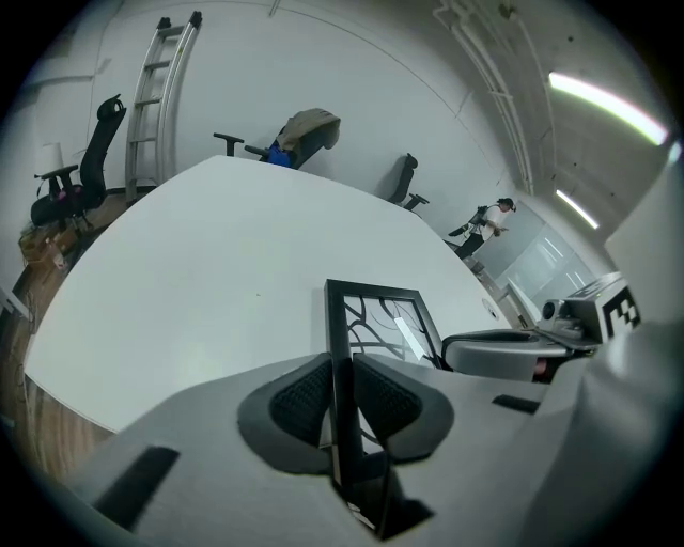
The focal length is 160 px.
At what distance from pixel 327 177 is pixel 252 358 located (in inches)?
86.61

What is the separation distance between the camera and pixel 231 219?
0.183 meters

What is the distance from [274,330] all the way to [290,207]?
0.715ft

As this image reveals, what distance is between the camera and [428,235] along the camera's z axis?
1.659ft

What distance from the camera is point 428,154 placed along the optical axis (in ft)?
6.447

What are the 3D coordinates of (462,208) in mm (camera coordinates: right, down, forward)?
(2743, -1477, 3032)

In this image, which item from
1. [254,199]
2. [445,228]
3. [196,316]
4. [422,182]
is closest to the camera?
[196,316]

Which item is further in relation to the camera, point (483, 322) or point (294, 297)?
point (483, 322)

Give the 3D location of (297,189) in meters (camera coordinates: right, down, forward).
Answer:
(-0.099, -0.190, 0.334)

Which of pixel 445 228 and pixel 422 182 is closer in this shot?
pixel 422 182

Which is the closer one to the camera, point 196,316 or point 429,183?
point 196,316

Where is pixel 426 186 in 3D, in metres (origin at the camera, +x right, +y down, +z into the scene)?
(1.472, -1.506, 2.399)

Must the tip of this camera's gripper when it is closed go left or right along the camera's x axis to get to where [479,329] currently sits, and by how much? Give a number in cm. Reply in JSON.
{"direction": "right", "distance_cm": 24.0}

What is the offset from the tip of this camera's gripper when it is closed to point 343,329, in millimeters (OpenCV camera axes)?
(-6, -11, 8)

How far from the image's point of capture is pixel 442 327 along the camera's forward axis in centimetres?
19.2

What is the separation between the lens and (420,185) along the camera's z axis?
7.736ft

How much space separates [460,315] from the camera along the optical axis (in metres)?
0.234

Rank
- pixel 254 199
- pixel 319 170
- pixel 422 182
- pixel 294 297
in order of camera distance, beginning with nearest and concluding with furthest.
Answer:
pixel 294 297, pixel 254 199, pixel 319 170, pixel 422 182

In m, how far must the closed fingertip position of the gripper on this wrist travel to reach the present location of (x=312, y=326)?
0.039

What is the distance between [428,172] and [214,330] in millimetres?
3094

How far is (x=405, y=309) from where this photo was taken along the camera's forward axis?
0.478ft

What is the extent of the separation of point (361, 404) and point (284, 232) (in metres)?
0.204

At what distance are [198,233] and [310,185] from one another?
319 mm

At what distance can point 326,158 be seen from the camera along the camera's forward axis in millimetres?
1692

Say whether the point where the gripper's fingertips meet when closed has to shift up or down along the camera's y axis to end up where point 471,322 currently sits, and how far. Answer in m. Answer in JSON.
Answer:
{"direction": "down", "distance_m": 0.034}

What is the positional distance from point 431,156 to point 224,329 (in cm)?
305.3

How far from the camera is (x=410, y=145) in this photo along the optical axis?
1819 millimetres
